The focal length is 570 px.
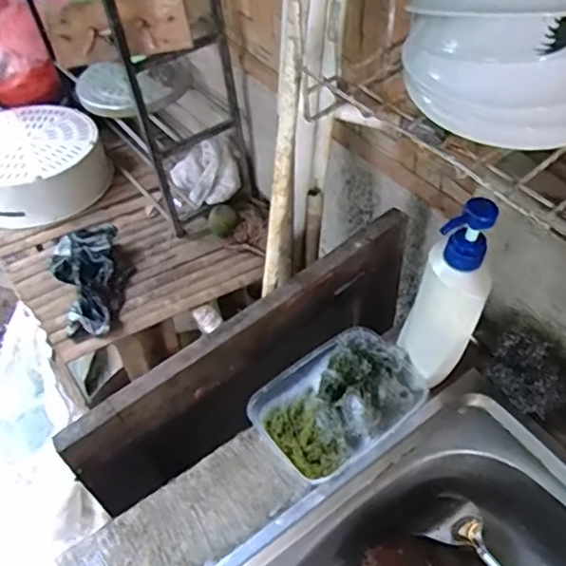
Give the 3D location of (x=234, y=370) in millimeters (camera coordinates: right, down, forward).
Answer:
(-58, 104, 678)

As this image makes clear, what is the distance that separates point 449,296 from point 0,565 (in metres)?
1.326

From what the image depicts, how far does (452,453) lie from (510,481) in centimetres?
6.7

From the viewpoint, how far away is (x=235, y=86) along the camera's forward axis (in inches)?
40.95

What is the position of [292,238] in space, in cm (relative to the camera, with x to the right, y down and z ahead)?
(1.3, -5.9, 77.2)

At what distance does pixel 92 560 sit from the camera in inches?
21.03

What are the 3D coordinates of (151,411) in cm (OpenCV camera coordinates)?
(-14.2, 13.9, 62.0)

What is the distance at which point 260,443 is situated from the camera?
0.608 m

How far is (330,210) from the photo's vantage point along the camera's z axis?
3.277 ft

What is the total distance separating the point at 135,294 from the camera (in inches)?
40.34

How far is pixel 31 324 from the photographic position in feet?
3.318

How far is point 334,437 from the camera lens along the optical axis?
0.586 meters

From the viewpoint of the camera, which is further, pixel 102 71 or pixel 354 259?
pixel 102 71

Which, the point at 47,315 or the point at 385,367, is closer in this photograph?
the point at 385,367

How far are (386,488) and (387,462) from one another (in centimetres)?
2.8

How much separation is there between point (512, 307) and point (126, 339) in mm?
624

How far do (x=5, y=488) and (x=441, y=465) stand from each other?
1.255m

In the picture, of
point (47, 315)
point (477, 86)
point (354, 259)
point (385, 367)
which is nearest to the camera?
point (477, 86)

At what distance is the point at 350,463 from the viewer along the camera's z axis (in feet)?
1.859

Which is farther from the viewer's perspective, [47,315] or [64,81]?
[64,81]

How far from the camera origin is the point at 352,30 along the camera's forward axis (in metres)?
0.733

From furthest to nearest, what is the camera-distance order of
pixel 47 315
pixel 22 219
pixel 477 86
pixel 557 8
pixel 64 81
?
pixel 64 81, pixel 22 219, pixel 47 315, pixel 477 86, pixel 557 8

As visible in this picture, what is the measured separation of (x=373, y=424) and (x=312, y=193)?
0.311m
